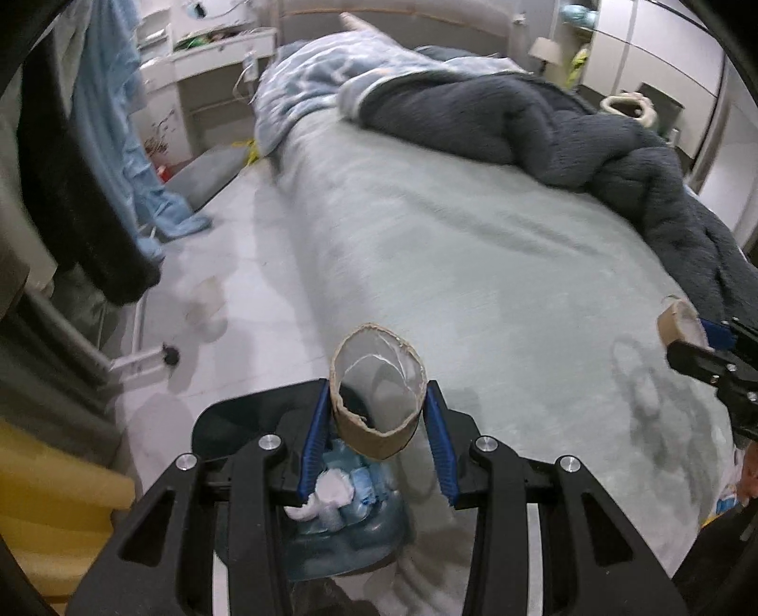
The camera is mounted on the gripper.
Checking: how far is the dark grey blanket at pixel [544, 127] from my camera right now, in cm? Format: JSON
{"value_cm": 29.3}
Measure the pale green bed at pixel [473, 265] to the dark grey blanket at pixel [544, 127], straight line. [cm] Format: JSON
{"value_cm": 27.5}
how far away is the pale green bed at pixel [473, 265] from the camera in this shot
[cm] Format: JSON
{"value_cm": 23.0}
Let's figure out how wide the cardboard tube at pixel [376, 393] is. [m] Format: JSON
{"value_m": 0.038}
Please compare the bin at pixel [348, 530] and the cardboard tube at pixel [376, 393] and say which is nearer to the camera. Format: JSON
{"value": "cardboard tube"}
